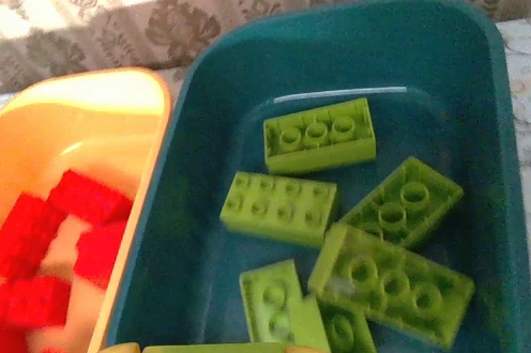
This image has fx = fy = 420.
Q1. Range to the dark teal plastic tray seen at [424, 55]? In centimetres, please.
A1. 23.1 cm

Q2. What is the Euclidean distance between the lime green oblong plastic brick seen at [324, 137] and the dark teal plastic tray seen at [424, 55]? In centimetres, please.
A2. 6.9 cm

Q3. What depth would a depth sensor at the camera report for the lime green oblong plastic brick seen at [324, 137]? In centimetres, please.
A3. 25.0 cm

